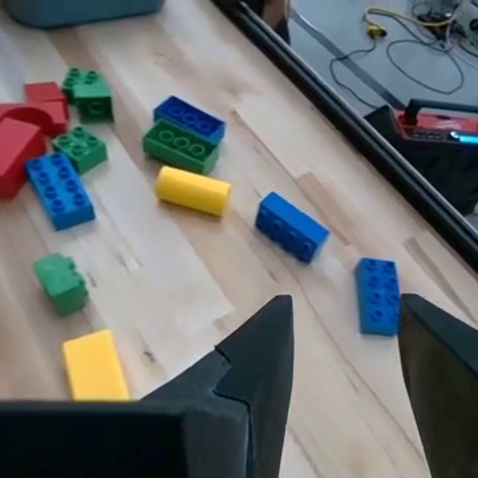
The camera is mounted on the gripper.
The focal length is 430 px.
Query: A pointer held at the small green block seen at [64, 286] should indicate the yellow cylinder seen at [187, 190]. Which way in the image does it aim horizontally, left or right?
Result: Right
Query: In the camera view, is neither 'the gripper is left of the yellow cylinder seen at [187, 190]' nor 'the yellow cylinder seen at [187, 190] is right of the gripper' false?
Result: No
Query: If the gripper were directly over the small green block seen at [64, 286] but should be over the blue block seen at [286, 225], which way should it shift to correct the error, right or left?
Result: Right
